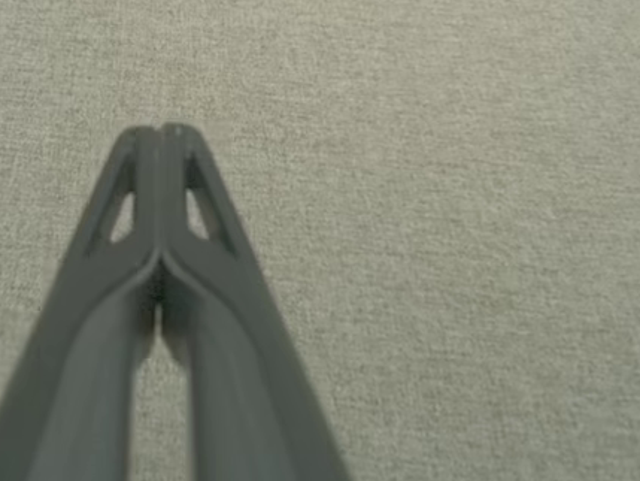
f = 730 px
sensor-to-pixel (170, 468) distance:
16.8 cm
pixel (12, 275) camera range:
17.6 cm
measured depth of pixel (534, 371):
20.7 cm
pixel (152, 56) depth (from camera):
23.0 cm
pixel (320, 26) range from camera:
26.1 cm
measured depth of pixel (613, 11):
31.1 cm
